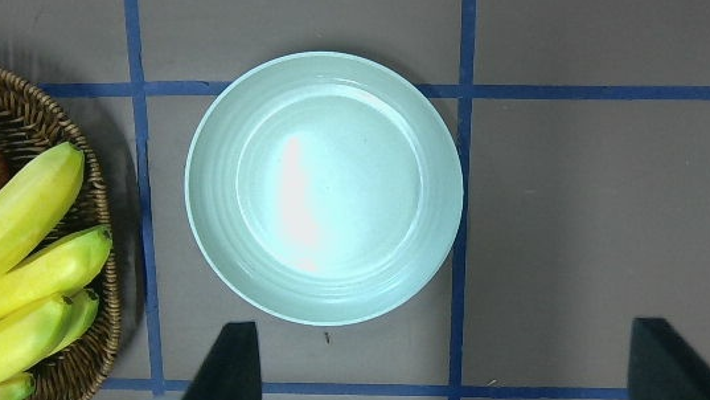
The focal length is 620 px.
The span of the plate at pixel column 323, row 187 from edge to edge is 0.195 m.
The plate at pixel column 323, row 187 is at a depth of 0.454 m.
